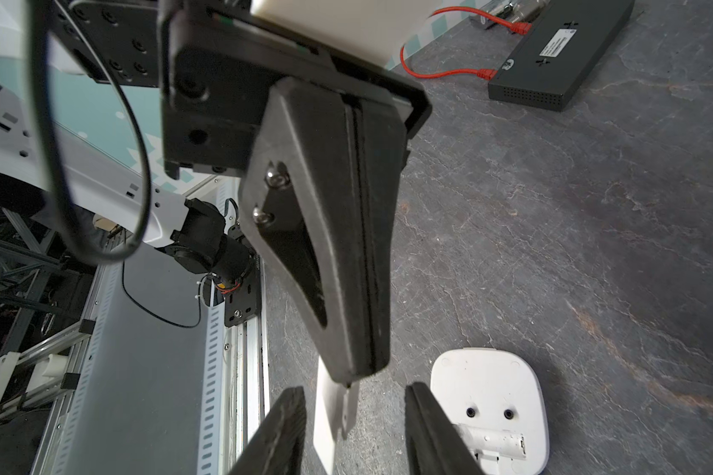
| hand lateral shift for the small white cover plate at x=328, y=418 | left by 0.4 in |
